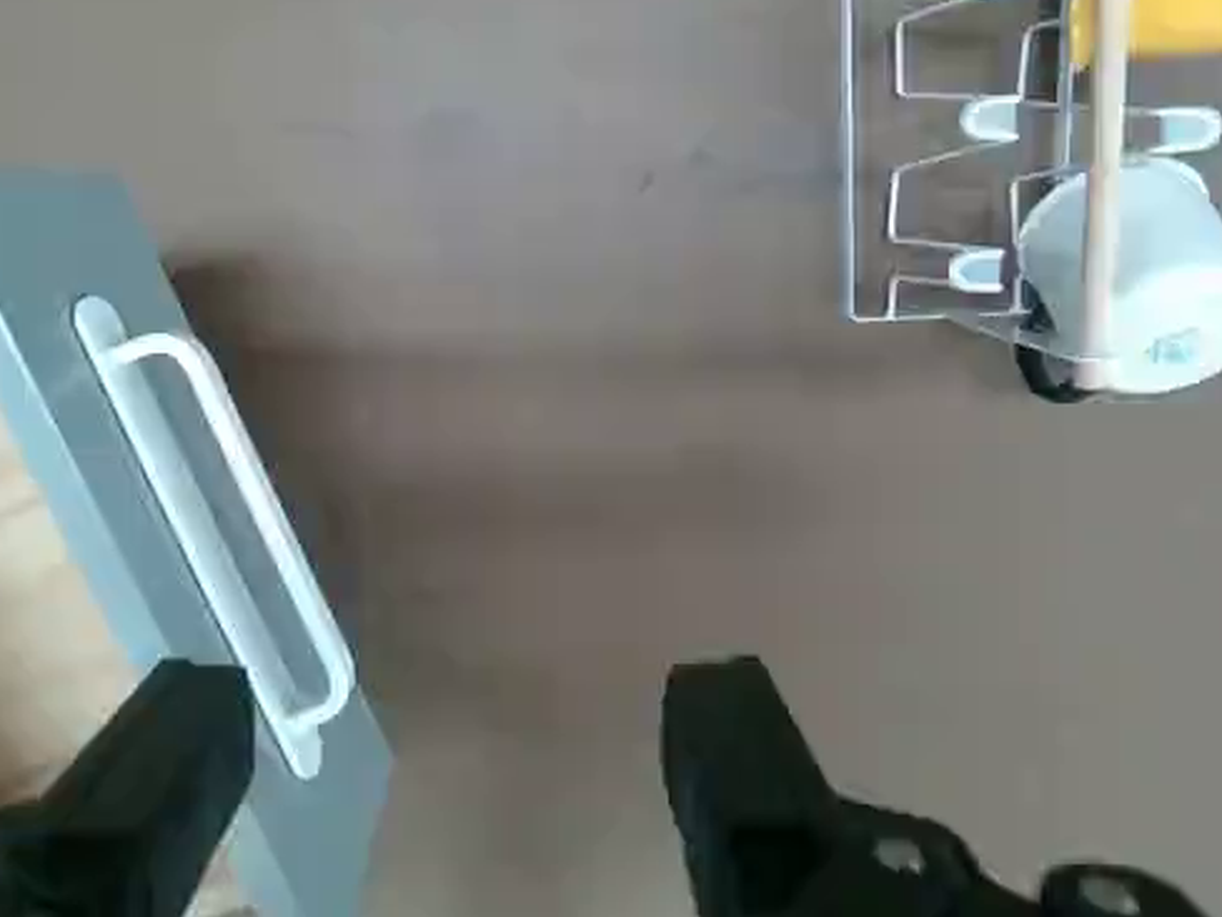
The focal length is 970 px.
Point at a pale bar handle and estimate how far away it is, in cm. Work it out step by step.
Location: (271, 499)
Edges: (140, 337), (327, 725)
Span in pixels = √((327 − 140)² + (725 − 337)²) = 431 px
Physical span ≈ 16.7 cm
Depth = focal length × physical span ÷ span in pixels = 970 × 16.7 ÷ 431 = 37.6 cm
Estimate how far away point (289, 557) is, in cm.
37.3
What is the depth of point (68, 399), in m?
0.33
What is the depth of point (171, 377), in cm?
39.1
